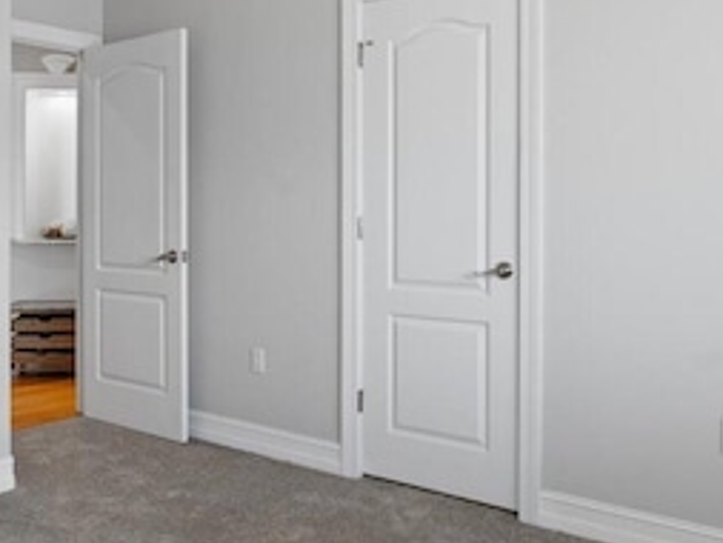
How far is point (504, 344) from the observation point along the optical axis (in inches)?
135

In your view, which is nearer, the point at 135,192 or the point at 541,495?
the point at 541,495

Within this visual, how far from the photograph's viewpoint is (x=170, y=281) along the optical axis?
4364 mm

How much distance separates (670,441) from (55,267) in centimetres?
511

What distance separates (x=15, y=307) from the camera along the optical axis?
20.3 feet

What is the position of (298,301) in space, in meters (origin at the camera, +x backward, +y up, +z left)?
(-4.05, -0.13, 0.31)

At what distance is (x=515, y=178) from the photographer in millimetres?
3348

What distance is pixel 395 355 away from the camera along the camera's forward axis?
12.3 feet

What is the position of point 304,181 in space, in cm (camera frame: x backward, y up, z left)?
(-398, 43, 28)

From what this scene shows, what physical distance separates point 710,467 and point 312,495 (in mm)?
1520

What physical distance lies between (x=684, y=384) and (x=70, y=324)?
4.40 m

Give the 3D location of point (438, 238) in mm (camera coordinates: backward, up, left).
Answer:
(-3560, 143, -305)

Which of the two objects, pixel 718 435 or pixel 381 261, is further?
pixel 381 261

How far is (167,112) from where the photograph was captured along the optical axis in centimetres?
428

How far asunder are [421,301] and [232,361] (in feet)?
3.89

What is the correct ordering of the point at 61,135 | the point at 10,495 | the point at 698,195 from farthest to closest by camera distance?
1. the point at 61,135
2. the point at 10,495
3. the point at 698,195

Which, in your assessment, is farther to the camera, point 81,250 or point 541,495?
point 81,250

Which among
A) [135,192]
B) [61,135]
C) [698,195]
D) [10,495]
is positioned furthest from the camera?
[61,135]

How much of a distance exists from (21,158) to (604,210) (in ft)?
16.4

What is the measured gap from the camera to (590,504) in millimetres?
3265

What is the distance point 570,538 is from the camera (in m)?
3.25

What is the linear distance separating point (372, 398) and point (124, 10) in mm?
2565

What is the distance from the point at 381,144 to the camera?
12.1 feet
